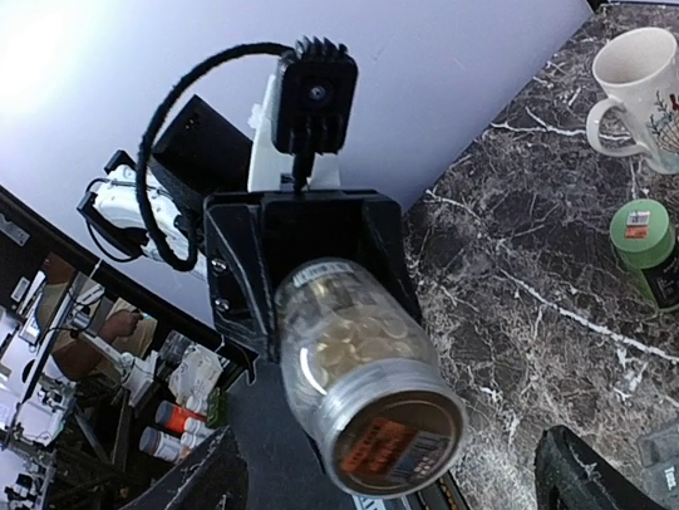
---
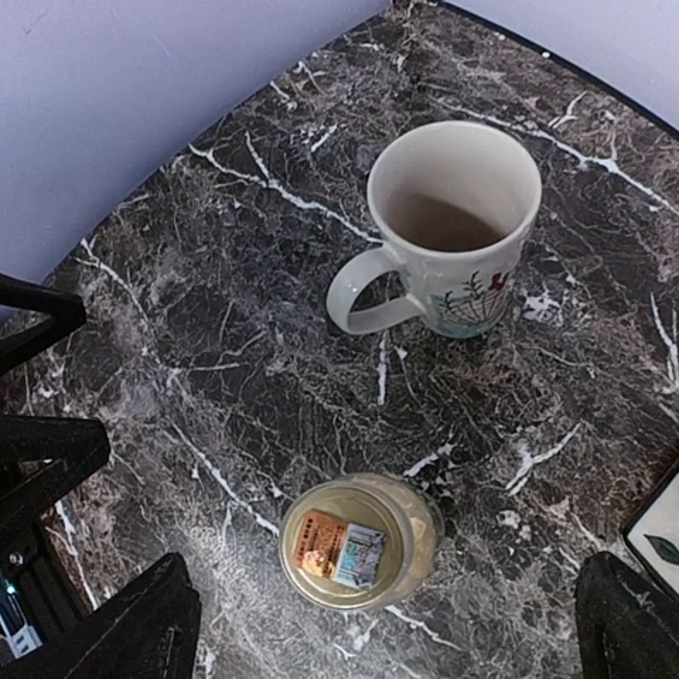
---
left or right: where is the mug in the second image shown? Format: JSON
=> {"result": "right"}
